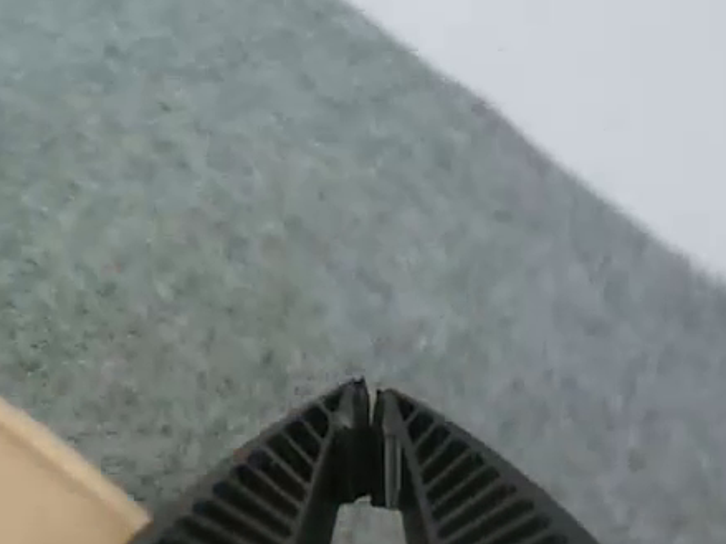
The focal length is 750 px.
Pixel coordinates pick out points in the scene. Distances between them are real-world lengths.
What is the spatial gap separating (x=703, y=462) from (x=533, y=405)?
6.1 centimetres

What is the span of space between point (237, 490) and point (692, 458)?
192mm

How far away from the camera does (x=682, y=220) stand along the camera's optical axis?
0.286 metres

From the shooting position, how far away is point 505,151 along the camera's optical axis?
0.318 m

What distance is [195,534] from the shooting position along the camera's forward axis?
9.4cm

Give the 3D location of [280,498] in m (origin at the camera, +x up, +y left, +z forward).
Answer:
(-0.030, 0.011, 0.101)

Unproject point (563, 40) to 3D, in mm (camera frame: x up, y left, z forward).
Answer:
(90, -78, 289)

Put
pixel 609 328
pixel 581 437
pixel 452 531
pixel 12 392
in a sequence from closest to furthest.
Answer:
1. pixel 452 531
2. pixel 12 392
3. pixel 581 437
4. pixel 609 328

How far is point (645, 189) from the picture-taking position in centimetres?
29.1

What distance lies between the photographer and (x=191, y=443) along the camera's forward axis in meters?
0.203

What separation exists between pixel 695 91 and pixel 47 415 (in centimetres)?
23.3

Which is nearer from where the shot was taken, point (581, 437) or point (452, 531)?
point (452, 531)

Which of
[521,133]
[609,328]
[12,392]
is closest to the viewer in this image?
[12,392]

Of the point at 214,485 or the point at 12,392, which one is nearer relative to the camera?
the point at 214,485

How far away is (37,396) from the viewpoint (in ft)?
0.663

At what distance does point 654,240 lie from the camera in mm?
297

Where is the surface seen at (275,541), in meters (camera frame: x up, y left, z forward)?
(-0.033, 0.011, 0.093)

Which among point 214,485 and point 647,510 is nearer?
point 214,485

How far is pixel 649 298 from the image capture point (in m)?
0.288

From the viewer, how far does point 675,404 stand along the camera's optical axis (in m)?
0.256

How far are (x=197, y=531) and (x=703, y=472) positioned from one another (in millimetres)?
199

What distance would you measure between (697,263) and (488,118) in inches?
4.21
